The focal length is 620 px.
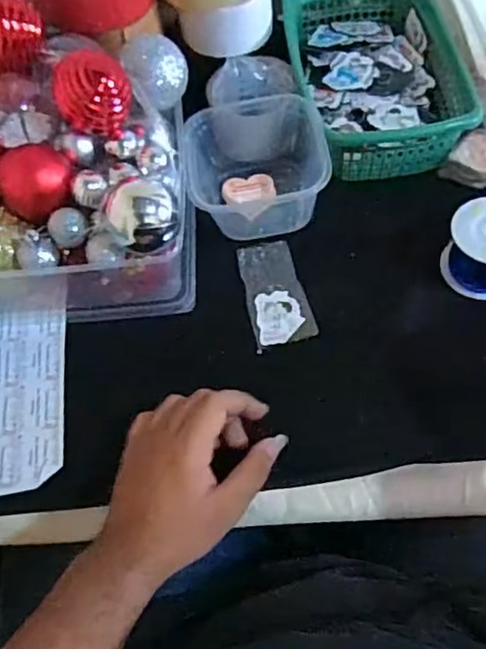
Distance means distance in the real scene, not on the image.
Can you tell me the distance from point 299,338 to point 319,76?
11.34 inches

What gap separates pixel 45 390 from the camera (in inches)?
19.68

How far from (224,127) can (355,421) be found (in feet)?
0.999

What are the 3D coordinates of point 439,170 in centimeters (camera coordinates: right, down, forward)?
(18.2, -14.1, 57.8)

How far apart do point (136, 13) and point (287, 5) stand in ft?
0.500

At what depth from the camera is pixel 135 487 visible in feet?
1.344

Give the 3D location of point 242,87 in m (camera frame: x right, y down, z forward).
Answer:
(0.001, -0.215, 0.592)

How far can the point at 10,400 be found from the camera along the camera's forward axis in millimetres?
499

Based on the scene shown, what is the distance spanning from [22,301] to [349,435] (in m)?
0.299

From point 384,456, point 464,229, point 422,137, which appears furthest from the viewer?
point 422,137

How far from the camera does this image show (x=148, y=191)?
0.466m

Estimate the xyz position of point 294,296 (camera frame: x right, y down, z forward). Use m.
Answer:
(0.044, -0.023, 0.528)

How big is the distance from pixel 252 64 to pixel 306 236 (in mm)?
171

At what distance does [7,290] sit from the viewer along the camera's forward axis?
0.516 m

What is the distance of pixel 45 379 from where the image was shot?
19.87 inches

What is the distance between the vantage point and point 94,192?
0.488 meters

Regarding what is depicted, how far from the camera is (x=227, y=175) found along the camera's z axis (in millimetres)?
601

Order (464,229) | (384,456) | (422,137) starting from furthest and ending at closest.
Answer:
(422,137), (464,229), (384,456)

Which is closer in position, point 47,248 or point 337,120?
point 47,248

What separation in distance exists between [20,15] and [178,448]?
33.6 centimetres

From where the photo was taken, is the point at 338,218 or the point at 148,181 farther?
the point at 338,218

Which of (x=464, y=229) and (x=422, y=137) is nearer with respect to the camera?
(x=464, y=229)

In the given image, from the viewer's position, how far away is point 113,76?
0.482 meters
